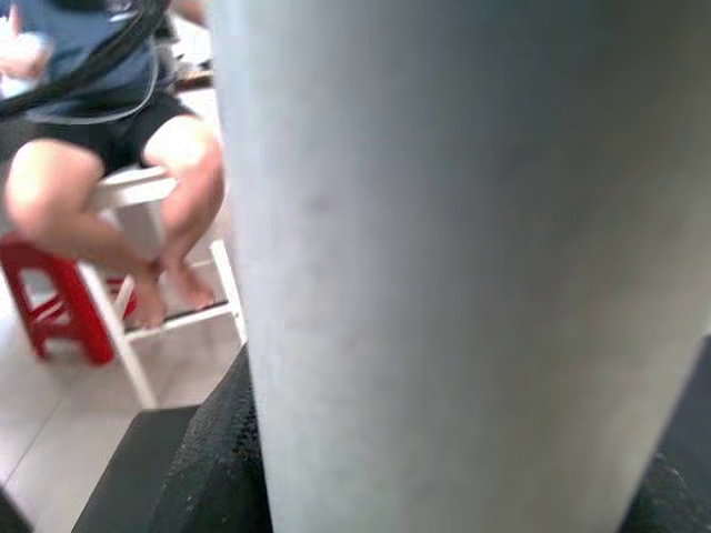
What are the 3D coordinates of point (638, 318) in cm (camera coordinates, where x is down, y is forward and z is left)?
(0.6, 4.9, -3.1)

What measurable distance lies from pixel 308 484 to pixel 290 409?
0.037ft

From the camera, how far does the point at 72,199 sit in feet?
2.91

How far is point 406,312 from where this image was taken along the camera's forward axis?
49 mm

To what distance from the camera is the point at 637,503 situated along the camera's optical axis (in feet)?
0.21

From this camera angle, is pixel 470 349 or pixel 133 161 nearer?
pixel 470 349

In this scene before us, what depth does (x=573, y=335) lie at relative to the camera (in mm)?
49

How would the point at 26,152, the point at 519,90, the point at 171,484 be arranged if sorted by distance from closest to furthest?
the point at 519,90
the point at 171,484
the point at 26,152

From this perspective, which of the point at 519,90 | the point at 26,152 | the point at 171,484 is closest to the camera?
the point at 519,90

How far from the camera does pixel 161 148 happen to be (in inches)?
36.63

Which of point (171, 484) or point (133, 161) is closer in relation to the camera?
point (171, 484)

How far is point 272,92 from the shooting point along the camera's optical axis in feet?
0.15

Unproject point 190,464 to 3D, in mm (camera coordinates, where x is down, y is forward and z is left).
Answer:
(28, 63, 24)

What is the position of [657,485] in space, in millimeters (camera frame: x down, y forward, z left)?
(31, 63, -42)

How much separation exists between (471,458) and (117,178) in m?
1.05

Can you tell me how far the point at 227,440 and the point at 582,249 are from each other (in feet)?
0.17

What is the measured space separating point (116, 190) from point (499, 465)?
104.6cm

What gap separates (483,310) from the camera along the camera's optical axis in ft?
0.16

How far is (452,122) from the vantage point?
0.04 m

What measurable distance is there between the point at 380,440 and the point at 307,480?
13mm

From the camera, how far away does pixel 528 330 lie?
0.160 ft

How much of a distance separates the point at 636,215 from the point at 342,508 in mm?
51
